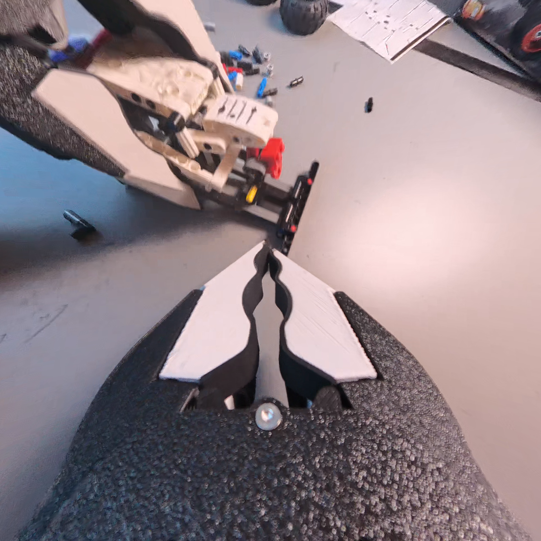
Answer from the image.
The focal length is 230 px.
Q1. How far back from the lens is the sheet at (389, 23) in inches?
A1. 11.2 inches.

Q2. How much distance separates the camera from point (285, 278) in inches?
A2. 4.1 inches.

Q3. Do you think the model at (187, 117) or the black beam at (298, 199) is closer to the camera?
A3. The model.

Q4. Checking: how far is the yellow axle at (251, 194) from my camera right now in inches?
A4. 6.5 inches.

